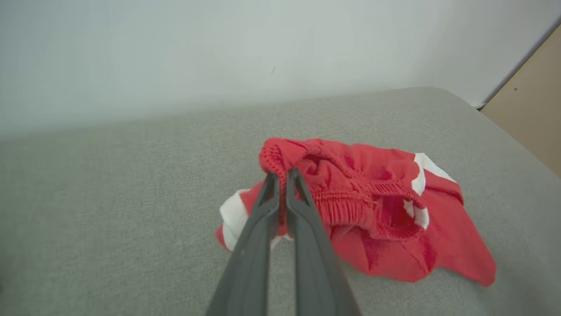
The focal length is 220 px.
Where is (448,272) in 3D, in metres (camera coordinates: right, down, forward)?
(0.179, 0.128, 0.216)

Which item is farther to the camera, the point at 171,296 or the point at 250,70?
the point at 250,70

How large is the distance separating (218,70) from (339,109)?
0.241 metres

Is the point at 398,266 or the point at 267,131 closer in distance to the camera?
the point at 398,266

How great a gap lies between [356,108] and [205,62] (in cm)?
29.2

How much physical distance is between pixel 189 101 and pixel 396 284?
43.5 centimetres

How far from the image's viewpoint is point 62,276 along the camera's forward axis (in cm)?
16.6

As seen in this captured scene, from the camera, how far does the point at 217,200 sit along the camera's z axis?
0.230 meters

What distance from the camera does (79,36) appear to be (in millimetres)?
289

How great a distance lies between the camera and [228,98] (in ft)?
1.503

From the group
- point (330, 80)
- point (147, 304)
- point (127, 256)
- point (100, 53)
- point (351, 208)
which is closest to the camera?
point (351, 208)

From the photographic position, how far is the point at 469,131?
0.411 m

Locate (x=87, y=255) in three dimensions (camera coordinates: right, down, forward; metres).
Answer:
(-0.167, 0.092, 0.179)

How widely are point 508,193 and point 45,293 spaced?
1.837 ft

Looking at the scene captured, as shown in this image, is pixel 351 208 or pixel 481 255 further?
pixel 481 255

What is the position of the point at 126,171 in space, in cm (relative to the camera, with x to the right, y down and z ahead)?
(-17.5, 2.3, 24.4)

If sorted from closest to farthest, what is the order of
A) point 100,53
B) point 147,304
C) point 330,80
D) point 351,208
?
point 351,208, point 147,304, point 100,53, point 330,80

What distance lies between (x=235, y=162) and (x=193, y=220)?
8.6cm

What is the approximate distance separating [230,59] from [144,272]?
358mm

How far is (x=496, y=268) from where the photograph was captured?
0.228 metres

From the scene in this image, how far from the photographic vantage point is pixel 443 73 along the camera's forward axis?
27.68 inches

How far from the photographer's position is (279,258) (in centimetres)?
19.8

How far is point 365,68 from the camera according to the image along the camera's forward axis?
55.5cm
